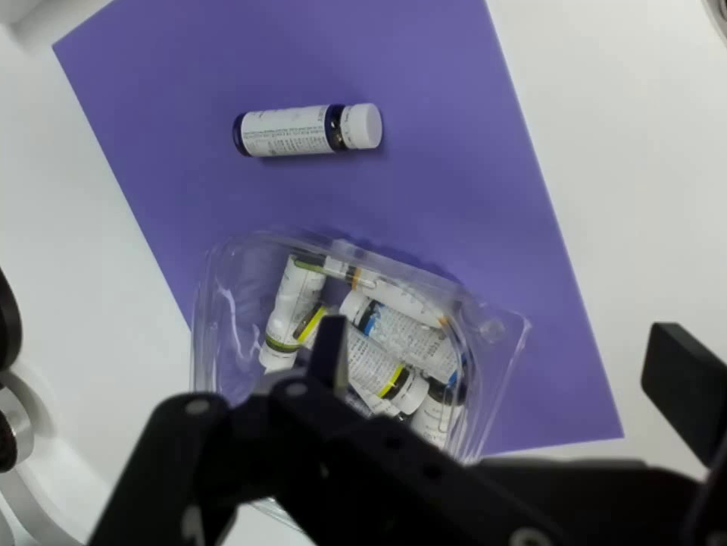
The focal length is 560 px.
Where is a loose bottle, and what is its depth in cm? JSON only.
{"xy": [290, 130], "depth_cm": 28.4}
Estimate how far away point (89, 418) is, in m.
0.475
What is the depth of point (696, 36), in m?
0.232
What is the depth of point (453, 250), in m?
0.301
